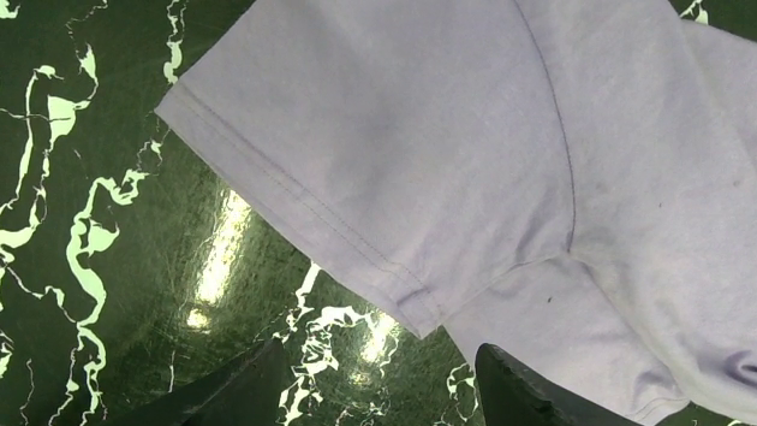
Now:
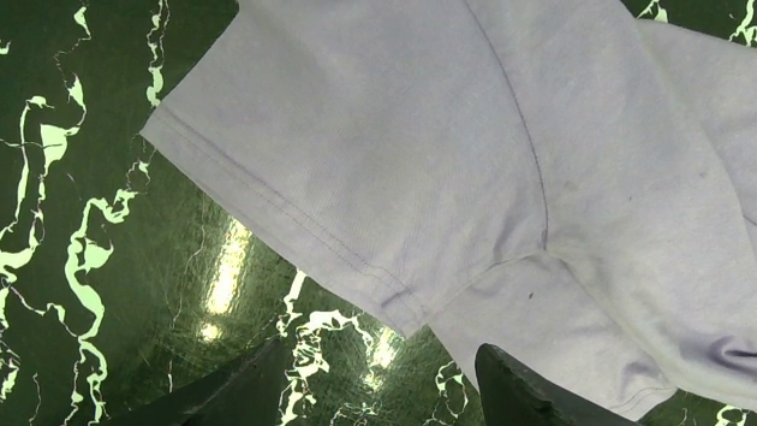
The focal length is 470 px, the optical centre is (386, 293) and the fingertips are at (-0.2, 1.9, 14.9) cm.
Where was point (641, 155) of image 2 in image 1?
[675, 161]
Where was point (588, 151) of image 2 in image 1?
[622, 153]
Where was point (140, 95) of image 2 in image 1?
[156, 71]
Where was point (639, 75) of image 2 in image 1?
[680, 76]
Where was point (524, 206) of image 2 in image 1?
[552, 206]
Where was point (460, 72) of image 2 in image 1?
[499, 63]
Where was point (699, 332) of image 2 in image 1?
[716, 346]
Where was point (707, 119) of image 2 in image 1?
[741, 127]
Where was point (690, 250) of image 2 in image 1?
[716, 261]
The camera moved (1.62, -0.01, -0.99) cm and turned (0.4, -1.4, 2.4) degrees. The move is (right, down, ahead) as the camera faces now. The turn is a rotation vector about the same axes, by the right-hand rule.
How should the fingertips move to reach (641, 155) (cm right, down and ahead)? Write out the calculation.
In image 1: (675, 161)
Lens distortion: small
Without the rotation = (675, 161) rotated by (-0.4, 1.4, -2.4) degrees = (685, 150)
Disparity in x = 685 - 641 = 44 px
Pixels from centre = 685 - 386 = 299 px
Depth = (focal length * move right - pixels from centre * move ahead) / disparity = (470 * 1.62 - 299 * (-0.99)) / 44 = (761.4 - (-296.01)) / 44 = 1057.41 / 44 = 24.0 cm
Right of the camera = (x - centre x) * depth / focal length = (641 - 386) * 24.0 / 470 = 13.0 cm
Down from the camera = (y - centre y) * depth / focal length = (155 - 293) * 24.0 / 470 = -7.0 cm
From the fingertips = (right, down, depth) - fingertips = (13.0, -7.0, 24.0) - (-0.2, 1.9, 14.9) = (13.2, -8.9, 9.1) cm
Between the fingers? no
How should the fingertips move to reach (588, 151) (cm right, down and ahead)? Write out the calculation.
In image 1: (622, 153)
Lens distortion: small
Without the rotation = (622, 153) rotated by (-0.4, 1.4, -2.4) degrees = (630, 145)
Disparity in x = 630 - 588 = 42 px
Pixels from centre = 630 - 386 = 244 px
Depth = (focal length * move right - pixels from centre * move ahead) / disparity = (470 * 1.62 - 244 * (-0.99)) / 42 = (761.4 - (-241.56)) / 42 = 1002.96 / 42 = 23.9 cm
Right of the camera = (x - centre x) * depth / focal length = (588 - 386) * 23.9 / 470 = 10.3 cm
Down from the camera = (y - centre y) * depth / focal length = (151 - 293) * 23.9 / 470 = -7.2 cm
From the fingertips = (right, down, depth) - fingertips = (10.3, -7.2, 23.9) - (-0.2, 1.9, 14.9) = (10.5, -9.1, 9.0) cm
Between the fingers? no
